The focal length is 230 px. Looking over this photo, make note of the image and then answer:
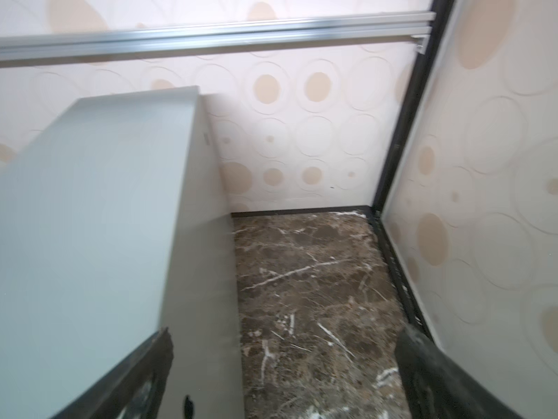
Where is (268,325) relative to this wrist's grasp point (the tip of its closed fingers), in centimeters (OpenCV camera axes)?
(-2.3, 17.3, 38.5)

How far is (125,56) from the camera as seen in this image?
0.467m

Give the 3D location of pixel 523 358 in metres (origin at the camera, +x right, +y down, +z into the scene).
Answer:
(0.334, 0.190, 0.309)

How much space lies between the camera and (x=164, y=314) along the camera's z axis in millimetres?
155

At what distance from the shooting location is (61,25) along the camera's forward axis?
433 millimetres

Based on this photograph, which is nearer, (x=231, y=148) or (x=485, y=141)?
(x=485, y=141)

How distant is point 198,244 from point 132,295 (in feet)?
0.357

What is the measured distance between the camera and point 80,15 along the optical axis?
42.4 cm

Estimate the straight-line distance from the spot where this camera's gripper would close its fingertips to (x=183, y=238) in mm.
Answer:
155

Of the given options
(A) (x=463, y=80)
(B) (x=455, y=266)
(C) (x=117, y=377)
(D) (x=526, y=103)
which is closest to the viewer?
(C) (x=117, y=377)

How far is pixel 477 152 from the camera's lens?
1.203ft

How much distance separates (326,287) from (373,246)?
0.171 meters

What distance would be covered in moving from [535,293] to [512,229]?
0.079 m

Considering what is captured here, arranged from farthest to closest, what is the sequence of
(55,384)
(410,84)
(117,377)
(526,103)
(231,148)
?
(231,148), (410,84), (526,103), (55,384), (117,377)

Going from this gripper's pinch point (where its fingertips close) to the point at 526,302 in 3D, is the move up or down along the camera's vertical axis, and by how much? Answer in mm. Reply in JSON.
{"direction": "down", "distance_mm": 66}

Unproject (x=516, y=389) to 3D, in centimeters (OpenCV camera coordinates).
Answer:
(33.5, 23.8, 32.1)

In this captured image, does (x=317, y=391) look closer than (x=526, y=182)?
No

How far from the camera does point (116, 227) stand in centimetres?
20.3

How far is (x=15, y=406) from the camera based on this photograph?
120 millimetres

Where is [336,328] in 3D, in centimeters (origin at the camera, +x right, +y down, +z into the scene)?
(11.5, 22.3, 46.9)

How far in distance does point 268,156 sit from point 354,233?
0.304 meters

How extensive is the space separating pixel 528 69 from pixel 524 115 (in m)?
0.053

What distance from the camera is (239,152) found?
0.615 m

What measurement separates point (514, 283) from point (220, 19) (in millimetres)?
618

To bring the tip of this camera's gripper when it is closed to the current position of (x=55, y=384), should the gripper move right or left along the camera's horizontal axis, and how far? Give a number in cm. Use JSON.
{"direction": "left", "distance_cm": 11.8}

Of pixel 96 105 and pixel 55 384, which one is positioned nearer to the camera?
pixel 55 384

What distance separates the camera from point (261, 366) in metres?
0.432
